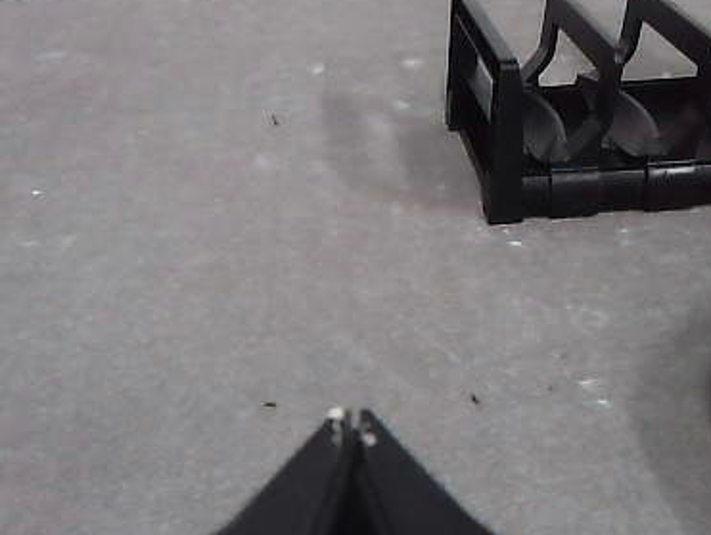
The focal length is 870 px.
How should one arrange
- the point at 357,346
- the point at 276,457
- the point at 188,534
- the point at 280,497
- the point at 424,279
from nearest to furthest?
the point at 280,497 → the point at 188,534 → the point at 276,457 → the point at 357,346 → the point at 424,279

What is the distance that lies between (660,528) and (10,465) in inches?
8.11

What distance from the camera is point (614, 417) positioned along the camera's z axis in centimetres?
30.0

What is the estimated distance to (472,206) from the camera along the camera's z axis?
424 mm

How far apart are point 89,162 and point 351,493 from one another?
1.310 feet

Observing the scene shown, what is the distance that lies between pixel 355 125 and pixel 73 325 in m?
0.222

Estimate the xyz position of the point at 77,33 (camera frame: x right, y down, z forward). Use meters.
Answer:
(-0.208, -0.176, 0.653)

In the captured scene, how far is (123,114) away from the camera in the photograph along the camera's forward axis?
0.528m

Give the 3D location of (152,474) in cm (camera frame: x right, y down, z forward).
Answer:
(-6.6, 6.7, 28.2)

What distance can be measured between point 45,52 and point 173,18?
10.6cm

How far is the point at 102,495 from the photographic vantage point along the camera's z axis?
0.275m

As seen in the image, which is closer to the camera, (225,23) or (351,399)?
(351,399)

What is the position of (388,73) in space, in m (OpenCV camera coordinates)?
(0.022, -0.128, 0.574)

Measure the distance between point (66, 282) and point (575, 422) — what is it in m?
0.219

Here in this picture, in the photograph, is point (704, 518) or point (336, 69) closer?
point (704, 518)

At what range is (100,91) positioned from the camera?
559 millimetres

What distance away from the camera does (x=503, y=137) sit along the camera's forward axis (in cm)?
39.0

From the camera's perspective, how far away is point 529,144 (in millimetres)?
433

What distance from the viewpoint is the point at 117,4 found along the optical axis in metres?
0.712

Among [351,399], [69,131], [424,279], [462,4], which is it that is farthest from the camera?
[69,131]

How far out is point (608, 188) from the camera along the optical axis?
410mm

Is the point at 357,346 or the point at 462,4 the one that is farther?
the point at 462,4

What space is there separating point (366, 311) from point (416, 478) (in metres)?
0.248
